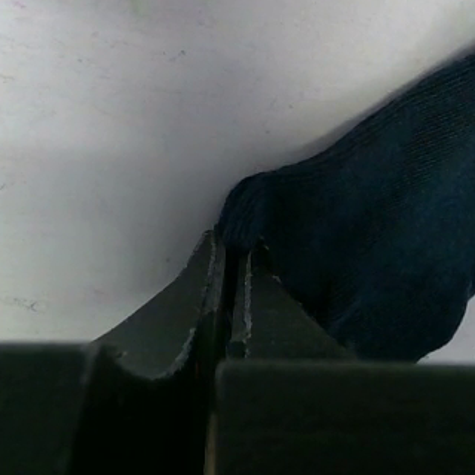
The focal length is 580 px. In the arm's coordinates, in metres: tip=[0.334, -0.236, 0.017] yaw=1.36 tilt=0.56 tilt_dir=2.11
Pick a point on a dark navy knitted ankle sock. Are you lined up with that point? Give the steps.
Dark navy knitted ankle sock: pixel (385, 229)
Spot straight below the gripper: (228, 231)
Gap right in the image ≈ 0.043 m
Gap up in the image ≈ -0.004 m
Image right, in the arm's axes = (cos(yaw), sin(yaw)) = (cos(1.36), sin(1.36)) = (0.209, 0.978)
Image up, in the arm's axes = (-sin(yaw), cos(yaw)) = (-0.978, 0.209)
Move = gap right × image right + gap up × image up = 0.043 × (0.209, 0.978) + (-0.004) × (-0.978, 0.209) = (0.013, 0.041) m
Goal = tip + move = (0.334, -0.236) + (0.013, 0.041) = (0.347, -0.195) m
Distance to move = √(0.013² + 0.041²) = 0.043 m
Lined up (within 0.02 m)? 0.043 ≥ 0.02, so no
